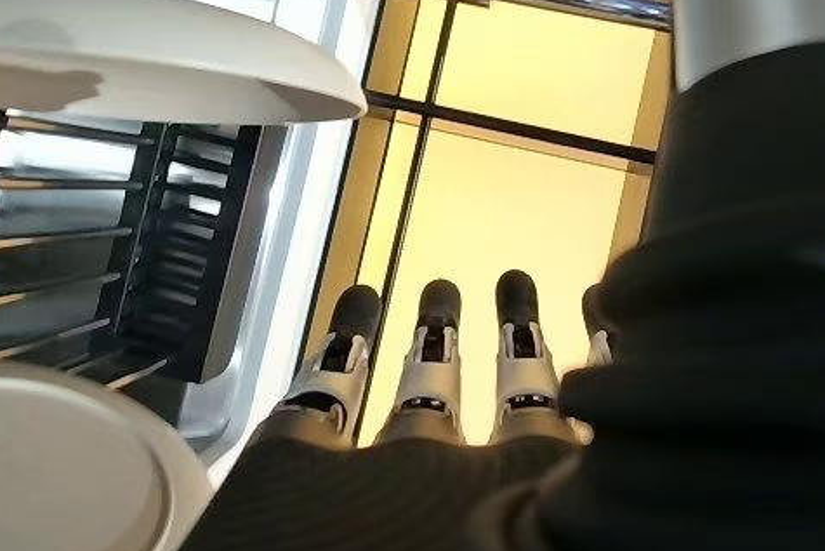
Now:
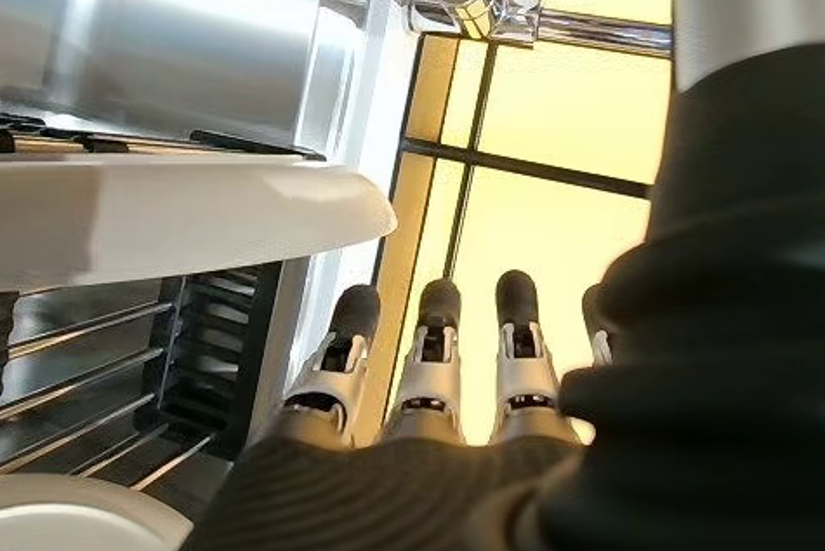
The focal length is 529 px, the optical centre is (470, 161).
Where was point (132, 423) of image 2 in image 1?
[87, 344]
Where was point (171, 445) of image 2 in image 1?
[126, 369]
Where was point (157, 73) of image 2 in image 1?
hidden
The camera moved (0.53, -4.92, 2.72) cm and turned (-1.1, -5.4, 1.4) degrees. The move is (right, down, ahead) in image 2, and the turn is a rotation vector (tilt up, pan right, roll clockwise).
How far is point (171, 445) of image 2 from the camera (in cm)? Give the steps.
Same point in image 1: (126, 369)
Lens distortion: small
Corrected for the turn = (126, 369) rotated by (1.1, 5.4, -1.4) degrees = (200, 354)
Shift in y = 354 - 445 = -91 px
Pixels from centre = 354 - 161 = 193 px
Depth = (focal length * move down - pixels from centre * move ahead) / shift = (529 * (-4.92) - 193 * 2.72) / (-91) = (-2602.68 - 524.96) / (-91) = -3127.64 / (-91) = 34.4 cm
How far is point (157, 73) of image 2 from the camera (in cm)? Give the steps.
Same point in image 1: hidden, so can't triangulate
Depth by eye ≈ 35.0 cm
